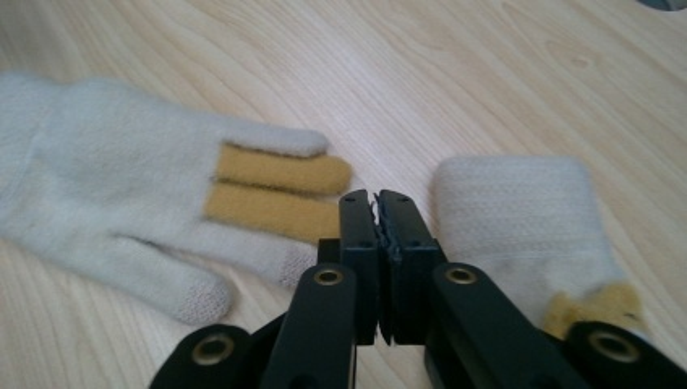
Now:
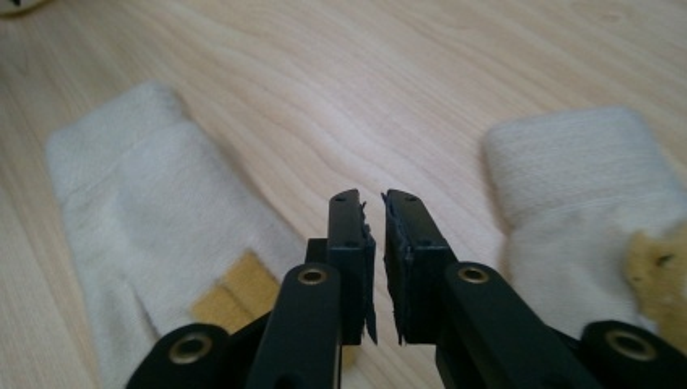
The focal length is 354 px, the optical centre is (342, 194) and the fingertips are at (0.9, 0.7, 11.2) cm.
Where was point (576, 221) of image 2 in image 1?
[507, 270]
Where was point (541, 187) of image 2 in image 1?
[481, 231]
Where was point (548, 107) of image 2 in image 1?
[504, 145]
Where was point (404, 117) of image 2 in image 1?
[362, 135]
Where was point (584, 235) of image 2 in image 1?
[512, 286]
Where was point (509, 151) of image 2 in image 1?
[457, 189]
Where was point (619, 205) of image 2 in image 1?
[550, 259]
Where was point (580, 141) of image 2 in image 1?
[525, 190]
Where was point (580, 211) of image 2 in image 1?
[513, 261]
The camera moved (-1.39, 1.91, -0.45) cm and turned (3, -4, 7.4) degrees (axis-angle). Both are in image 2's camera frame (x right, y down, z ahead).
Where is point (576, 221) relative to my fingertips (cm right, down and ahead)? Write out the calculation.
In image 1: (507, 270)
Lens distortion: small
With the camera's turn undone = (507, 270) rotated by (-3, 4, -7.4) degrees = (550, 268)
Parallax in y = 268 − 221 = 47 px
Pixels from centre = 268 − 194 = 74 px
Depth = (focal length × move down − pixels from centre × move ahead) / parallax = (354 × 1.91 − 74 × (-0.45)) / 47 = (676.14 − (-33.3)) / 47 = 709.44 / 47 = 15.1 cm
Right of the camera = (x − centre x) × depth / focal length = (576 − 342) × 15.1 / 354 = 10.0 cm
Down from the camera = (y − centre y) × depth / focal length = (221 − 194) × 15.1 / 354 = 1.2 cm
From the fingertips = (right, down, depth) − fingertips = (10.0, 1.2, 15.1) − (0.9, 0.7, 11.2) = (9.1, 0.5, 3.9) cm
Is that point where the fingertips would close? no
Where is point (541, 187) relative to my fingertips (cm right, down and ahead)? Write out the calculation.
In image 1: (481, 231)
Lens distortion: small
With the camera's turn undone = (481, 231) rotated by (-3, 4, -7.4) degrees = (516, 231)
Parallax in y = 231 − 187 = 44 px
Pixels from centre = 231 − 194 = 37 px
Depth = (focal length × move down − pixels from centre × move ahead) / parallax = (354 × 1.91 − 37 × (-0.45)) / 44 = (676.14 − (-16.65)) / 44 = 692.79 / 44 = 15.7 cm
Right of the camera = (x − centre x) × depth / focal length = (541 − 342) × 15.7 / 354 = 8.8 cm
Down from the camera = (y − centre y) × depth / focal length = (187 − 194) × 15.7 / 354 = -0.3 cm
From the fingertips = (right, down, depth) − fingertips = (8.8, -0.3, 15.7) − (0.9, 0.7, 11.2) = (7.9, -1.0, 4.5) cm
Is that point where the fingertips would close? no
